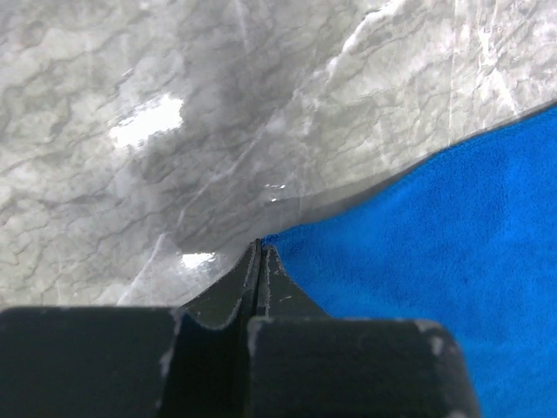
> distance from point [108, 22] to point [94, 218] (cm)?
8.0
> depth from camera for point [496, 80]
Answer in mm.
165
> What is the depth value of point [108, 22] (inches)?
5.0
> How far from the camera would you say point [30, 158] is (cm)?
13.8
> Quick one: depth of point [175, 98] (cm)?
14.1
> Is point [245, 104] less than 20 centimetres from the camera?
yes
